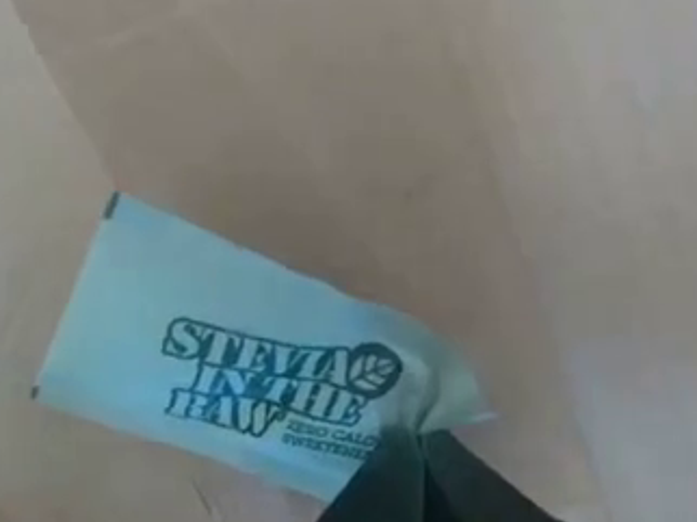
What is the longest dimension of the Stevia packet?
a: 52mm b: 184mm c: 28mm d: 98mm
a
